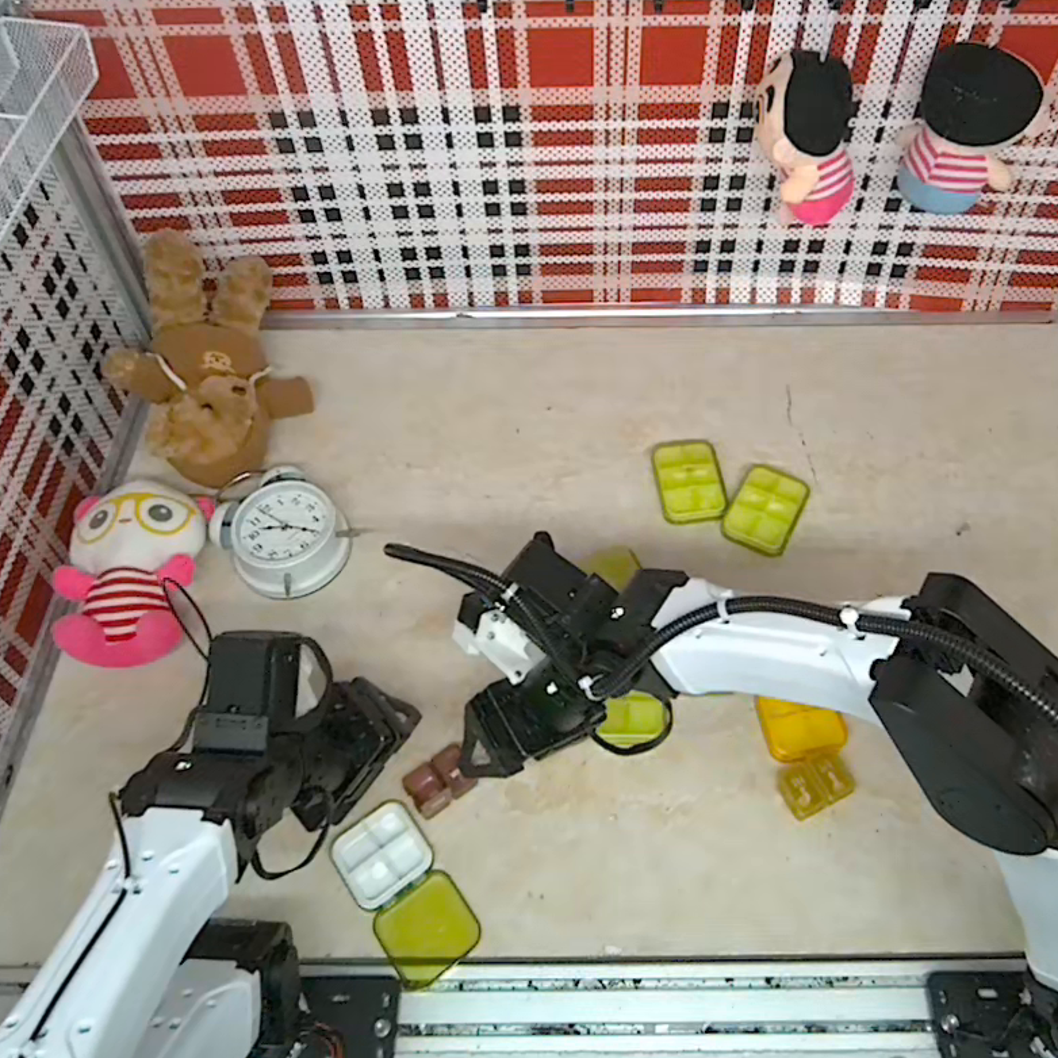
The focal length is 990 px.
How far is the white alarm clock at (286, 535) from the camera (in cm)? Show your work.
Edge pixels: (213, 535), (360, 535)
Actual size ≈ 14.3 cm
Size in the image = 360 - 213 = 147 px
Distance from the camera = focal length · actual size / size in the image = 990 · 14.3 / 147 = 96.3 cm
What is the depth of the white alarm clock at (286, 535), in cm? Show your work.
Edge pixels: (286, 470), (286, 600)
Actual size ≈ 13.7 cm
Size in the image = 600 - 470 = 130 px
Distance from the camera = focal length · actual size / size in the image = 990 · 13.7 / 130 = 104.3 cm
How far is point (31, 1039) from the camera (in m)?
0.447
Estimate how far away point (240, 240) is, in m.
1.197
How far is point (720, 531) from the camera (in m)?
1.038
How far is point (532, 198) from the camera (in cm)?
116.2
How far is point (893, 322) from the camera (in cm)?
128.4
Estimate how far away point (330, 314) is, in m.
1.301
